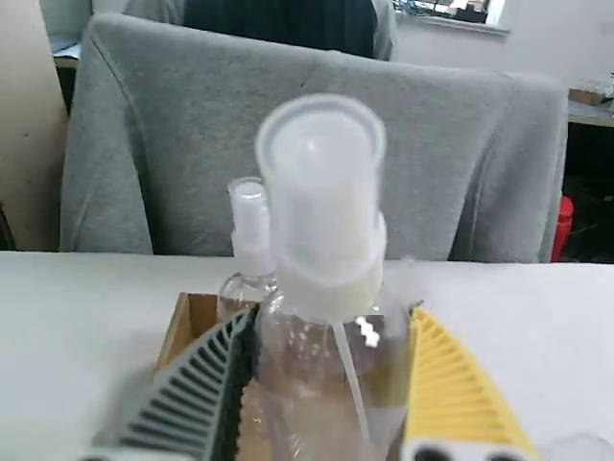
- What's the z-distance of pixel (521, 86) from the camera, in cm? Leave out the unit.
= 40.2
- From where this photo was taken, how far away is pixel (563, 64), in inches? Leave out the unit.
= 81.4
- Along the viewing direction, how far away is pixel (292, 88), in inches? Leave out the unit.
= 14.8
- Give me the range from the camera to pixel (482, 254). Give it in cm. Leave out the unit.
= 48.5
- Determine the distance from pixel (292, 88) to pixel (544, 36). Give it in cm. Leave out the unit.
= 212.8
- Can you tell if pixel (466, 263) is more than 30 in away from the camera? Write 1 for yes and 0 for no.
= 0
